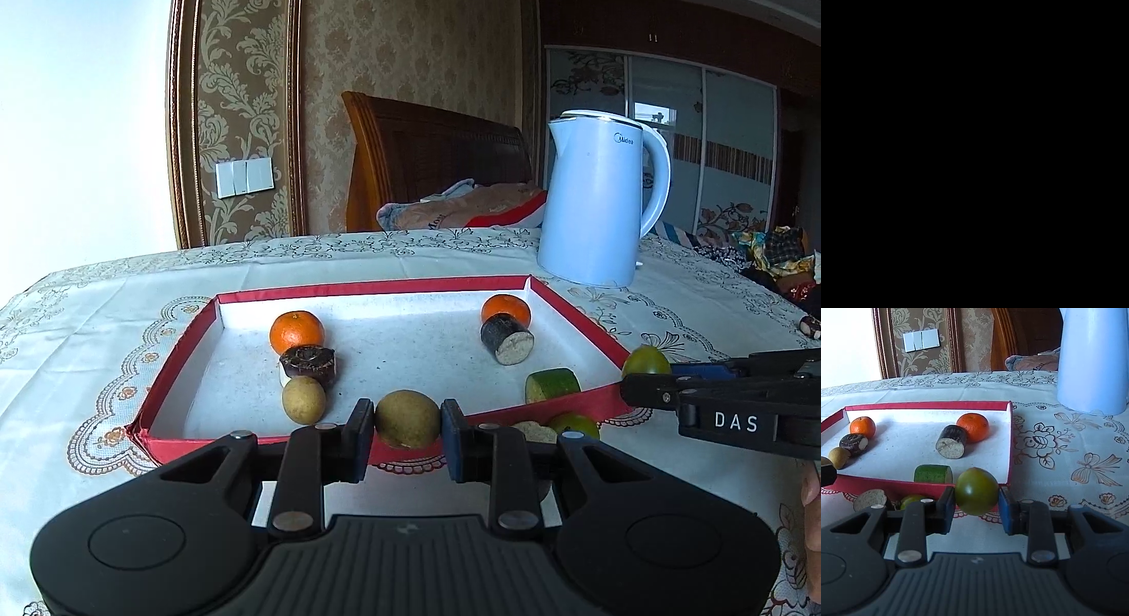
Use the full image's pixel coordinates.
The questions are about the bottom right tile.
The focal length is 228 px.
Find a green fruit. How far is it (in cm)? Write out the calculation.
Location: (976, 491)
Edge pixels: (974, 516), (979, 468)
Size in the image = sqrt((979 - 974)^2 + (516 - 468)^2) = 48 px
True size ≈ 3.0 cm
Depth = focal length * true size / size in the image = 228 * 3.0 / 48 = 14.2 cm
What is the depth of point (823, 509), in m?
0.202
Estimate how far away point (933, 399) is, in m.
0.470
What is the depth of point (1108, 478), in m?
0.215
